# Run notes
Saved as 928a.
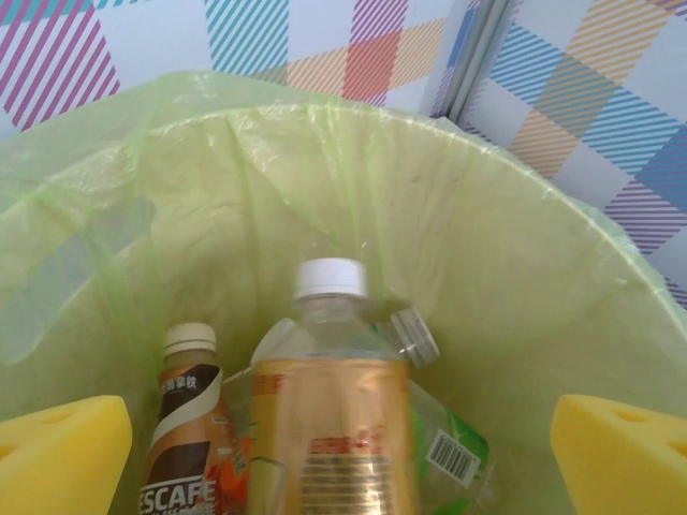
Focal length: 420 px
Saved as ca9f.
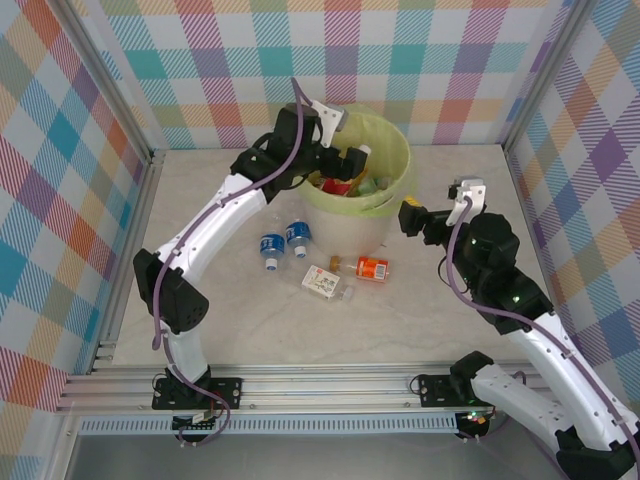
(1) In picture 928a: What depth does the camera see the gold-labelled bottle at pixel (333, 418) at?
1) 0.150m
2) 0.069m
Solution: 1) 0.150m
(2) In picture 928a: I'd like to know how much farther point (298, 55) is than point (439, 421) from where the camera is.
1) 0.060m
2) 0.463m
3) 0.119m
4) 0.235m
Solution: 4) 0.235m
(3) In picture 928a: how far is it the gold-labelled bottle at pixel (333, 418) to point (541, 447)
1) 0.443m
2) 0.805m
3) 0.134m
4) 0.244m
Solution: 3) 0.134m
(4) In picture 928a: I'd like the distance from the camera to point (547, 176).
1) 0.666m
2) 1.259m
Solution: 1) 0.666m
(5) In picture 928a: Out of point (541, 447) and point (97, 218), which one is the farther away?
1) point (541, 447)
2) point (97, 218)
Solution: 1) point (541, 447)
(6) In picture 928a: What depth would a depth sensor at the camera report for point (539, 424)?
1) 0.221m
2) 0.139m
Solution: 1) 0.221m
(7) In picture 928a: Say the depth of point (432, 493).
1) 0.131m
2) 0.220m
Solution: 2) 0.220m
